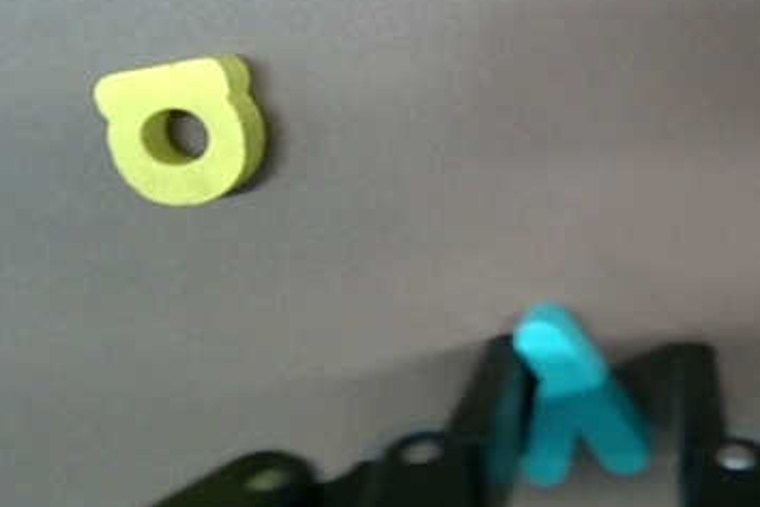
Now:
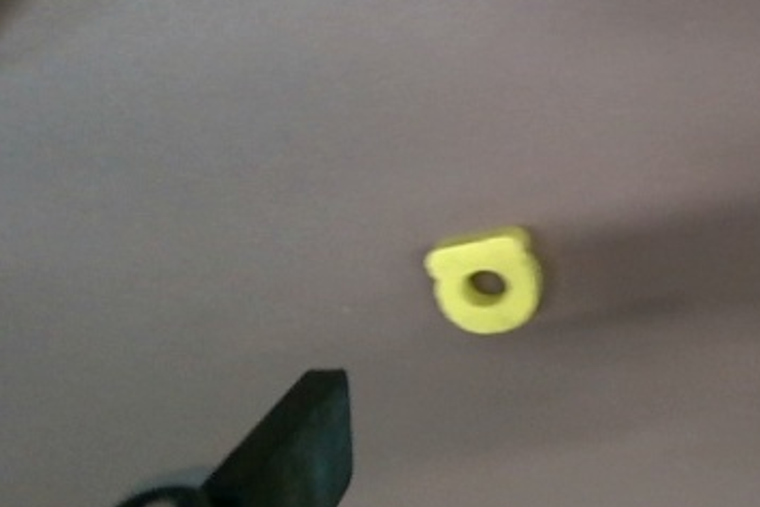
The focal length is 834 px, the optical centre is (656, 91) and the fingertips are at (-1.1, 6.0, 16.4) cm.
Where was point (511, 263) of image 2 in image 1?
[214, 100]
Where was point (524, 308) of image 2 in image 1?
[229, 171]
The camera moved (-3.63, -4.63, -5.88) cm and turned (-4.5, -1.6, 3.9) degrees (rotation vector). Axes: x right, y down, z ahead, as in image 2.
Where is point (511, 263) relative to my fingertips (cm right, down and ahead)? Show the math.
In image 1: (214, 100)
Lens distortion: small
Without the rotation = (214, 100) rotated by (4.5, 1.6, -3.9) degrees = (242, 64)
Shift in x = 242 − 511 = -269 px
Pixels from centre = 242 − 656 = -414 px
Depth = (focal length × move right − pixels from centre × move ahead) ÷ shift = (834 × (-3.63) − (-414) × (-5.88)) ÷ (-269) = (-3027.42 − 2434.32) ÷ (-269) = -5461.74 ÷ (-269) = 20.3 cm
Right of the camera = (x − centre x) × depth ÷ focal length = (511 − 656) × 20.3 ÷ 834 = -3.5 cm
Down from the camera = (y − centre y) × depth ÷ focal length = (263 − 91) × 20.3 ÷ 834 = 4.2 cm
From the fingertips = (right, down, depth) − fingertips = (-3.5, 4.2, 20.3) − (-1.1, 6.0, 16.4) = (-2.4, -1.8, 3.9) cm
Would the fingertips close on that exact spot? no
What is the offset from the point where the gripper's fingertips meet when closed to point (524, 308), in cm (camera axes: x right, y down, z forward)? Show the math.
In image 1: (229, 171)
Lens distortion: small
Without the rotation = (229, 171) rotated by (4.5, 1.6, -3.9) degrees = (264, 132)
Shift in x = 264 − 524 = -260 px
Pixels from centre = 264 − 656 = -392 px
Depth = (focal length × move right − pixels from centre × move ahead) ÷ shift = (834 × (-3.63) − (-392) × (-5.88)) ÷ (-260) = (-3027.42 − 2304.96) ÷ (-260) = -5332.38 ÷ (-260) = 20.5 cm
Right of the camera = (x − centre x) × depth ÷ focal length = (524 − 656) × 20.5 ÷ 834 = -3.2 cm
Down from the camera = (y − centre y) × depth ÷ focal length = (308 − 91) × 20.5 ÷ 834 = 5.3 cm
From the fingertips = (right, down, depth) − fingertips = (-3.2, 5.3, 20.5) − (-1.1, 6.0, 16.4) = (-2.1, -0.7, 4.1) cm
Would the fingertips close on that exact spot? no
